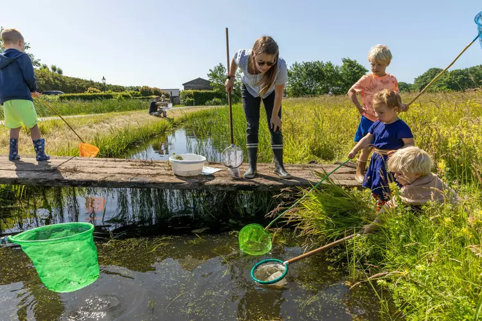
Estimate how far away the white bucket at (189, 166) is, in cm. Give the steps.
Endpoints: (169, 161), (206, 161)
True size ~ 39.6 cm
Apparent size = 206 - 169 = 37 px
Focal length ~ 290 px
Depth = focal length * true size / apparent size = 290 * 39.6 / 37 = 310.4 cm
